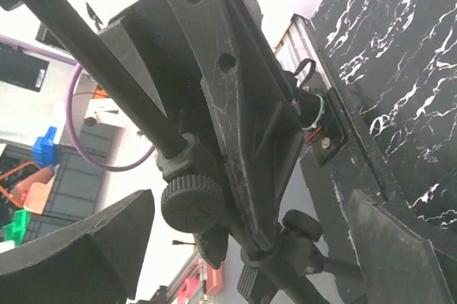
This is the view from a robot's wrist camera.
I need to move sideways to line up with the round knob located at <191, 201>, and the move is 0.021 m left.
